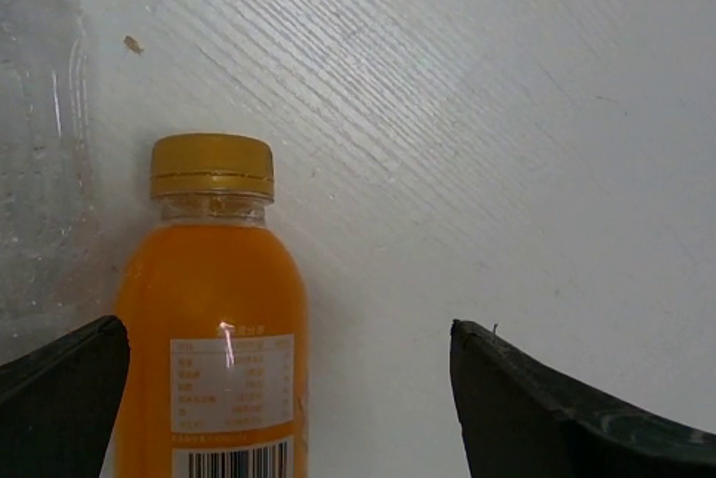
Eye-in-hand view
How far must the arm move sideways so the gripper is aligned with the orange bottle seen at (x=210, y=441), in cm? Tell me briefly. Answer: 2.1 centimetres to the left.
From this vantage point, how far off is the orange bottle seen at (x=210, y=441), in cm? Tell me briefly. Answer: 16.2 centimetres, roughly.
